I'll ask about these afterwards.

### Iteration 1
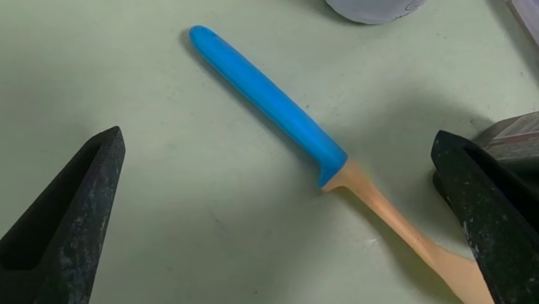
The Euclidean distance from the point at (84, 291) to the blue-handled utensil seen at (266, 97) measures 93 mm.

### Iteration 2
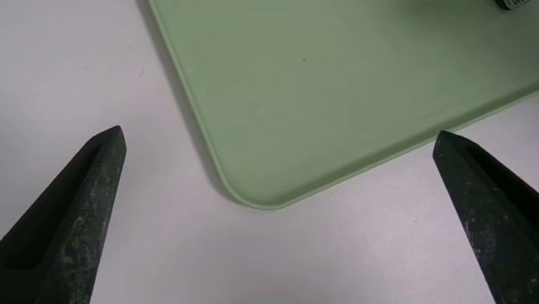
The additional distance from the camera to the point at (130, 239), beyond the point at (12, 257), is 193 mm.
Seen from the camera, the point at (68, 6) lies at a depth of 269 mm.

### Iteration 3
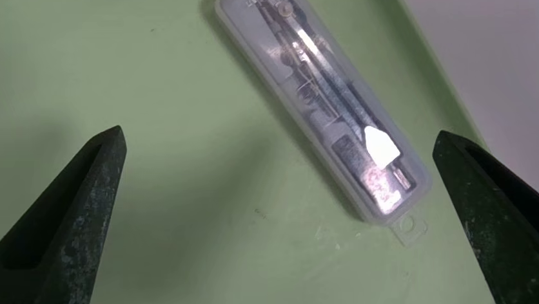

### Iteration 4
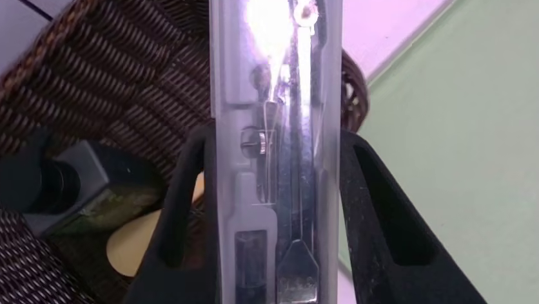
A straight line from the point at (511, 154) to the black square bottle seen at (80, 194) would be 298 mm long.
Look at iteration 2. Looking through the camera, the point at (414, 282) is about 303 mm away.

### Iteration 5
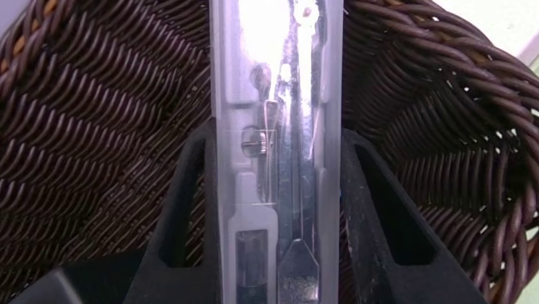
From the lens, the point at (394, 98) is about 172 mm away.
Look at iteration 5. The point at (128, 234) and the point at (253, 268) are 127 mm apart.
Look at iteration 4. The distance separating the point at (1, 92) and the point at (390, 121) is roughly 283 mm.
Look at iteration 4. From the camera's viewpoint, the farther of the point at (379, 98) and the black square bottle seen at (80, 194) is the point at (379, 98).
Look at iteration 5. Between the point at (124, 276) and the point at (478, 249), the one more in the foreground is the point at (478, 249).
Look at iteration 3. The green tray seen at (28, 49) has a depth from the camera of 169 mm.
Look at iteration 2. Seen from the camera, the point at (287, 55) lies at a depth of 293 mm.
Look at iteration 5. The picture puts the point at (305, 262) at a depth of 148 mm.
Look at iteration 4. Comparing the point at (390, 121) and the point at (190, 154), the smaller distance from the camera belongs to the point at (190, 154).
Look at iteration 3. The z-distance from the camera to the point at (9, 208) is 165 mm.
